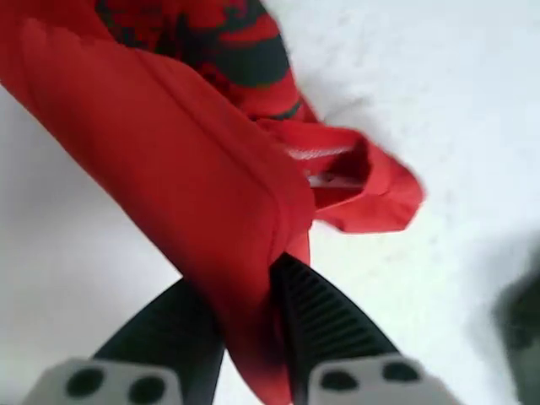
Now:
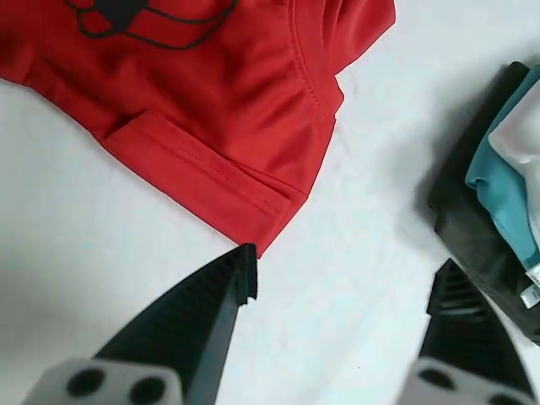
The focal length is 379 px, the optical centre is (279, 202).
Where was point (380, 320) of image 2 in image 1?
out of view
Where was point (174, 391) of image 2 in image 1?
on the gripper
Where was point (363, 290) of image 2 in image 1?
hidden
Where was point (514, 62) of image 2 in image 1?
out of view
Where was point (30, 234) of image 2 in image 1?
[89, 190]
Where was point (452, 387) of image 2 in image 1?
on the gripper
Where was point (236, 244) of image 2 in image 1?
hidden
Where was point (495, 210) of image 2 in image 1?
out of view
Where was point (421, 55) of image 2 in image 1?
out of view
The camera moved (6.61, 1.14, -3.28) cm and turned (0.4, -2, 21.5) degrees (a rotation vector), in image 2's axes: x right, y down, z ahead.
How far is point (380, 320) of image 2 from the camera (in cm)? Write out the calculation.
Match in image 1: out of view, so can't triangulate
Depth by eye ≈ 27.7 cm
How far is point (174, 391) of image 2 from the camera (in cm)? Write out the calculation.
Match in image 1: it moves with the camera, so can't triangulate
Depth by eye ≈ 7.0 cm
